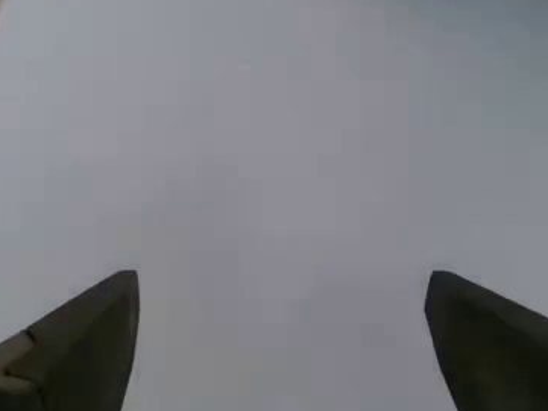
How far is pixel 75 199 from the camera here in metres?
0.179

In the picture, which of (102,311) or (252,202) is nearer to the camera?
(102,311)

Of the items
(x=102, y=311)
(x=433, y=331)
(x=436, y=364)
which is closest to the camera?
(x=102, y=311)

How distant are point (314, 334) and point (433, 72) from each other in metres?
0.100

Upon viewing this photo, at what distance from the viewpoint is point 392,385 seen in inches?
6.36

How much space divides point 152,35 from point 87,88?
0.032 m

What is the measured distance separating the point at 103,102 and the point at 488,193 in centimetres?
14.2

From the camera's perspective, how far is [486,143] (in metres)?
0.172

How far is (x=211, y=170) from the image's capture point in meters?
0.177

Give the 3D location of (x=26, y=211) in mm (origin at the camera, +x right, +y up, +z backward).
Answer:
(-93, -2, -180)

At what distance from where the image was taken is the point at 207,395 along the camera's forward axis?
0.165 m

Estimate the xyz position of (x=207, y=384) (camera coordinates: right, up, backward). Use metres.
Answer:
(-0.023, -0.061, -0.166)

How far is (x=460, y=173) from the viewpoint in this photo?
0.171 m

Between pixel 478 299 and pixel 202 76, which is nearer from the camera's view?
pixel 478 299

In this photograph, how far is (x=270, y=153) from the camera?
0.176 meters

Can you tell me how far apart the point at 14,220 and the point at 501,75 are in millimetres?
184

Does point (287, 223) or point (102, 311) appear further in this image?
point (287, 223)

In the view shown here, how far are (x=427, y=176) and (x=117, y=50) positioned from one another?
0.407 feet

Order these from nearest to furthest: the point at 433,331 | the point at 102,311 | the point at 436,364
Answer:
the point at 102,311
the point at 433,331
the point at 436,364

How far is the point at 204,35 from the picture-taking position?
0.185m

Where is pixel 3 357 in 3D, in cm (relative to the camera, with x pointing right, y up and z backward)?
(-3.7, -2.1, -6.4)

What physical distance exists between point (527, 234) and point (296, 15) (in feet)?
0.363

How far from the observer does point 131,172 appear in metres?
0.179
